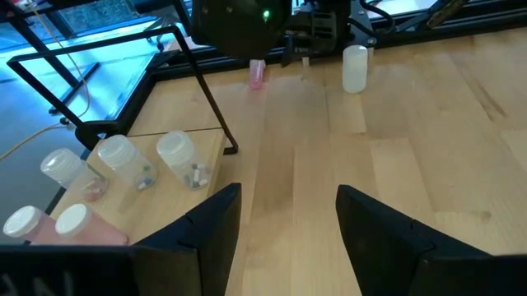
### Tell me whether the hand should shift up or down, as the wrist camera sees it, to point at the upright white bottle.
up

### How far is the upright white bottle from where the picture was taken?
36.2 centimetres

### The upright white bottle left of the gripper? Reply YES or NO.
NO

